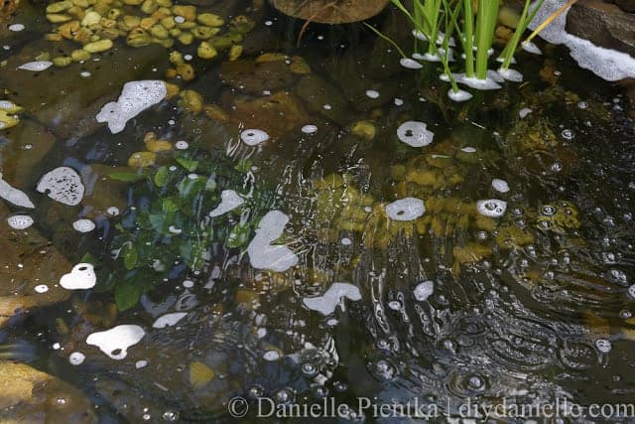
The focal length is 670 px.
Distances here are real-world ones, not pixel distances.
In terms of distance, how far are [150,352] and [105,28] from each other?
163 centimetres

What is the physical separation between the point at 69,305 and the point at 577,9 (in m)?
2.31

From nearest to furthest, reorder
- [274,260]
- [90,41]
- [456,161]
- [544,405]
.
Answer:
1. [544,405]
2. [274,260]
3. [456,161]
4. [90,41]

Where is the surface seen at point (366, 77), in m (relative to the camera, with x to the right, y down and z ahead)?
(0.19, -0.52, 2.58)

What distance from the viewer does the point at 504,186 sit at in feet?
7.03

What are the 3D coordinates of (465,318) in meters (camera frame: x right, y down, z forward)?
(0.39, 0.28, 1.74)

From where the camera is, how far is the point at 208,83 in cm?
252

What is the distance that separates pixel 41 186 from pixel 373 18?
5.16ft

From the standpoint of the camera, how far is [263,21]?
2867mm

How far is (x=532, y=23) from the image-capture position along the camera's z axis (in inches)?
116

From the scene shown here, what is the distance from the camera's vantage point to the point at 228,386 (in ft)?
5.22

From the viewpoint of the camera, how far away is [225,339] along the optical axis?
1.69 metres

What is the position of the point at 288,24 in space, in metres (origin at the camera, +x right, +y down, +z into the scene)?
(-0.13, -0.80, 2.85)

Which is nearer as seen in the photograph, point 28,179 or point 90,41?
point 28,179

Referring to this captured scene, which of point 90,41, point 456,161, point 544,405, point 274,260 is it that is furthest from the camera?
point 90,41

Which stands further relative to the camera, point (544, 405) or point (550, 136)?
point (550, 136)

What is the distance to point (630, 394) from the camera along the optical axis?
158cm

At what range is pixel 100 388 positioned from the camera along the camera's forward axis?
1.59m

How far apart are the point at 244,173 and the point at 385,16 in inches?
46.4

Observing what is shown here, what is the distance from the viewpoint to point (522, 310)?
69.5 inches

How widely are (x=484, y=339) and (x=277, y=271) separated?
0.58 meters

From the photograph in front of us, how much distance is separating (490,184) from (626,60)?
1.00 metres

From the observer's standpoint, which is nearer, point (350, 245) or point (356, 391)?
point (356, 391)
